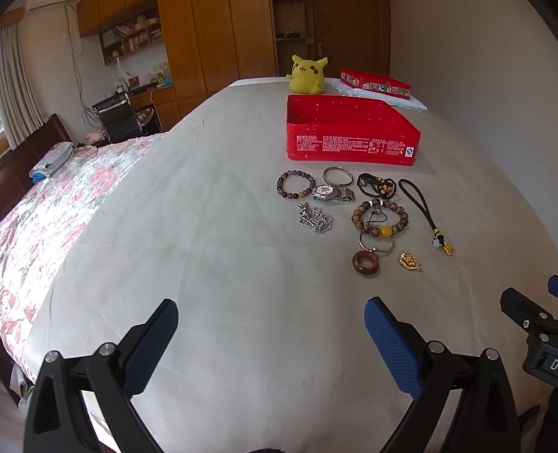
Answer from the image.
(1) Tell me the distance from the viewpoint to the point at (197, 410). Answer in a sentence.
Solution: The picture puts the point at (197, 410) at a depth of 13.6 centimetres.
(2) How far into the scene is the point at (187, 112), counting from the camera? Answer in a sentence.
Solution: The point at (187, 112) is at a depth of 218.3 centimetres.
(3) distance from camera to the point at (77, 278)? Answer in a sentence.
Solution: The distance from the camera to the point at (77, 278) is 23.0 centimetres.
(4) The point at (160, 335) vs the point at (268, 276): is the first one nearer the camera? Answer yes or no.
Solution: Yes.
(5) How far is the point at (427, 86) from where the picture was taken? Answer in a sentence.
Solution: The scene depth at the point at (427, 86) is 140.8 centimetres.
(6) What's the depth to the point at (169, 334)? Answer in a sentence.
Solution: The camera is separated from the point at (169, 334) by 9.0 centimetres.
(7) distance the point at (187, 112) and the point at (77, 278)
Answer in a sentence.
Solution: Measured point to point, the point at (187, 112) and the point at (77, 278) are 247.5 centimetres apart.
(8) Taking depth into account, what's the distance between the point at (268, 276) and the point at (427, 86)? Answer in a sentence.
Solution: Measured in 3D, the distance from the point at (268, 276) to the point at (427, 86) is 217.9 centimetres.
